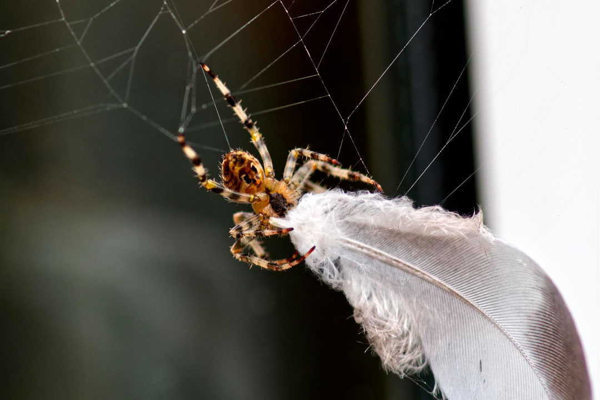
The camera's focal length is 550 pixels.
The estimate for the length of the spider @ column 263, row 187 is 2.5cm.
